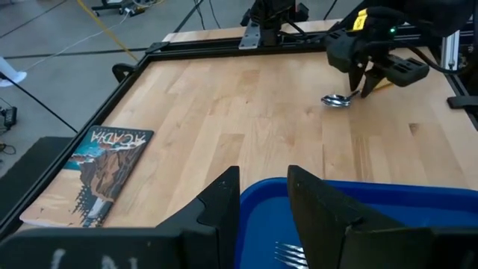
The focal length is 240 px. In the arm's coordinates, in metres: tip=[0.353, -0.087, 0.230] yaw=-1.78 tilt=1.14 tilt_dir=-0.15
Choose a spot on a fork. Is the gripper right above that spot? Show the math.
Fork: at (289, 255)
Going straight down, the gripper lands: below the picture
Error right in the picture ≈ 0.019 m
Error up in the picture ≈ 0.048 m
Picture right, in the arm's axes = (cos(yaw), sin(yaw)) = (cos(-1.78), sin(-1.78)) = (-0.208, -0.978)
Picture up, in the arm's axes = (-sin(yaw), cos(yaw)) = (0.978, -0.208)
Move = error right × picture right + error up × picture up = 0.019 × (-0.208, -0.978) + 0.048 × (0.978, -0.208) = (0.043, -0.029) m
New position = tip + move = (0.353, -0.087) + (0.043, -0.029) = (0.396, -0.116) m
Distance to move = √(0.043² + (-0.029)²) = 0.052 m
Lined up (within 0.02 m)? 0.052 ≥ 0.02, so no
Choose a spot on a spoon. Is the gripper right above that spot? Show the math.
Spoon: at (334, 100)
Going straight down, the gripper lands: below the picture
Error right in the picture ≈ 0.141 m
Error up in the picture ≈ 0.315 m
Picture right, in the arm's axes = (cos(yaw), sin(yaw)) = (cos(-1.78), sin(-1.78)) = (-0.208, -0.978)
Picture up, in the arm's axes = (-sin(yaw), cos(yaw)) = (0.978, -0.208)
Move = error right × picture right + error up × picture up = 0.141 × (-0.208, -0.978) + 0.315 × (0.978, -0.208) = (0.279, -0.203) m
New position = tip + move = (0.353, -0.087) + (0.279, -0.203) = (0.632, -0.290) m
Distance to move = √(0.279² + (-0.203)²) = 0.345 m
Lined up (within 0.02 m)? 0.345 ≥ 0.02, so no
